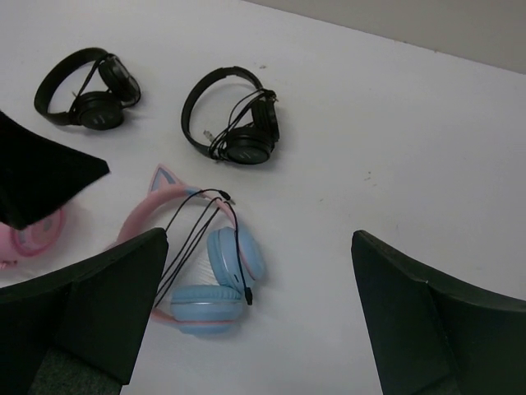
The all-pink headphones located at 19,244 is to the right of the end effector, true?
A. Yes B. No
B.
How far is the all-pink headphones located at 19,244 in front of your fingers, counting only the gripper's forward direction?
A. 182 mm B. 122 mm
B.
